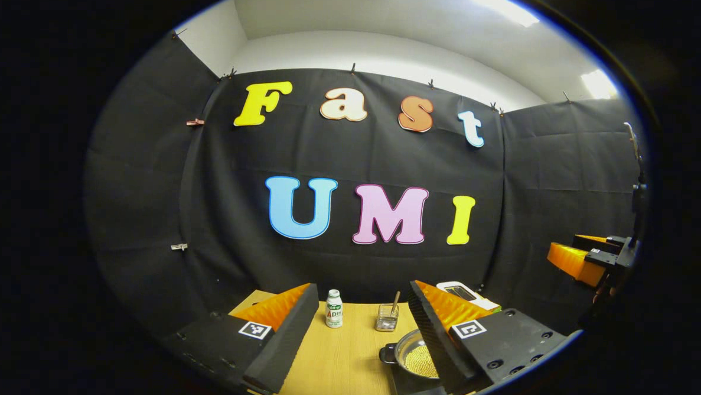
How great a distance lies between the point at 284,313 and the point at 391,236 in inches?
31.52

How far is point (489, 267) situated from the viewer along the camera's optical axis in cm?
85.3

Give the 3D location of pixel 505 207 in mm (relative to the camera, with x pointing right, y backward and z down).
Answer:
(931, -857, 71)

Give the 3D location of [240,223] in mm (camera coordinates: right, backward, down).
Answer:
(-518, -772, 138)

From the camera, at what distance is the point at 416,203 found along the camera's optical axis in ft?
2.824

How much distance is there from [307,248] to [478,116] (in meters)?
1.378

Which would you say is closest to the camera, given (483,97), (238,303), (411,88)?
(238,303)

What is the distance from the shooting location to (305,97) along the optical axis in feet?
2.794

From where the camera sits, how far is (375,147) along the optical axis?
878 millimetres

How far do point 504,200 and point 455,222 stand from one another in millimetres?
424

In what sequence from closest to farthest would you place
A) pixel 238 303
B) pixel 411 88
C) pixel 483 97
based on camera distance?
1. pixel 238 303
2. pixel 411 88
3. pixel 483 97

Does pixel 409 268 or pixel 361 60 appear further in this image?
pixel 361 60

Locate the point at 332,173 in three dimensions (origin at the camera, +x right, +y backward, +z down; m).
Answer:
(-0.080, -0.843, -0.122)

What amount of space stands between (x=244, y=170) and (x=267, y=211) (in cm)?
25.0

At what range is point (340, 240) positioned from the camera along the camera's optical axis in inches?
33.03

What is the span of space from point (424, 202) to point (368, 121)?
0.538 metres

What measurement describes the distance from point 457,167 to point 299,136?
2.738ft

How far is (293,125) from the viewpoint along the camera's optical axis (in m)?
0.830

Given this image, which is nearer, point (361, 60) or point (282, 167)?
point (282, 167)

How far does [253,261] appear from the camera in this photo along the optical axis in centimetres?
77.1

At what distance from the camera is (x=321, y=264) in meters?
0.827

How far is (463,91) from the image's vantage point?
1.086 m
